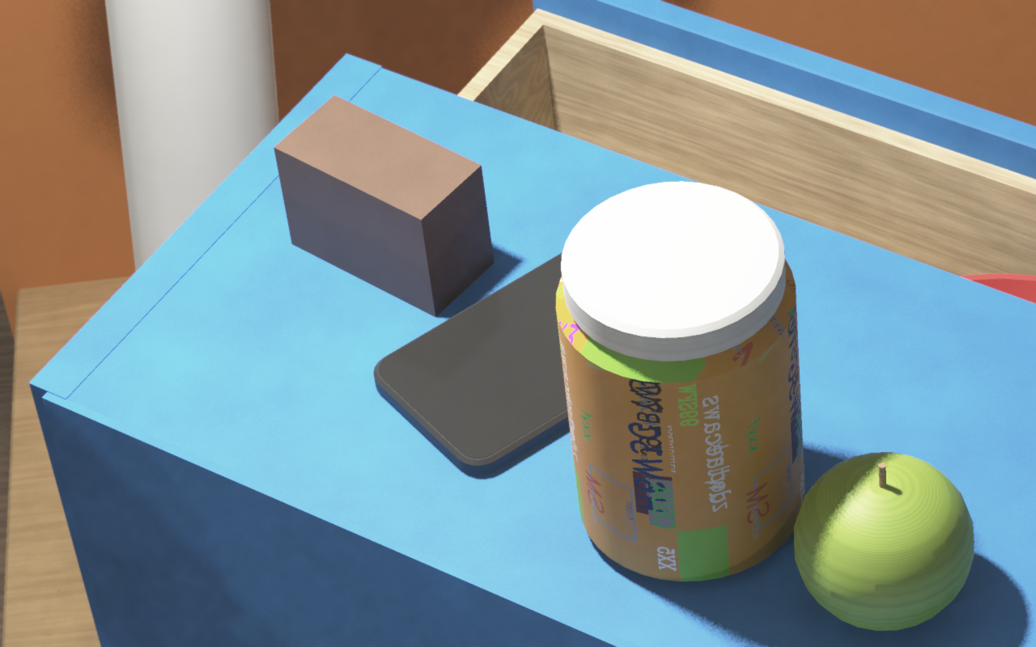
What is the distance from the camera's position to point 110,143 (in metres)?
2.154

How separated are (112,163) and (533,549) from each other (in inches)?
38.48

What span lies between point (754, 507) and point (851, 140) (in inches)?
11.32

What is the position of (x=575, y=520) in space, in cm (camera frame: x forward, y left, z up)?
(124.9, -2.1, -7.1)

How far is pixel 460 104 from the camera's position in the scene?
1.415 meters

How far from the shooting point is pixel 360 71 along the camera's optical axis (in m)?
1.435

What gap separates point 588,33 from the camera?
1498mm

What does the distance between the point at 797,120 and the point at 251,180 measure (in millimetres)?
235

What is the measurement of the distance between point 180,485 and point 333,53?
84.5 cm

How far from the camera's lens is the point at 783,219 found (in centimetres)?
135.0

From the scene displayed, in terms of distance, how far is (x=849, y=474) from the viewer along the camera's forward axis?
3.867 ft

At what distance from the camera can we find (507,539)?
124.5cm

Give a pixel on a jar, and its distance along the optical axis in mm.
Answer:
(682, 380), 1144 mm

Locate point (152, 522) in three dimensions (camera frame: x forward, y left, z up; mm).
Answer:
(1333, 141, -77)

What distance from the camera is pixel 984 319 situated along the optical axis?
1.302 meters

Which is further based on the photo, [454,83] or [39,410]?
[454,83]

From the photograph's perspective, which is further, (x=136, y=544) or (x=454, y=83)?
(x=454, y=83)

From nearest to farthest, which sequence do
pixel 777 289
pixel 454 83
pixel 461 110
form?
1. pixel 777 289
2. pixel 461 110
3. pixel 454 83
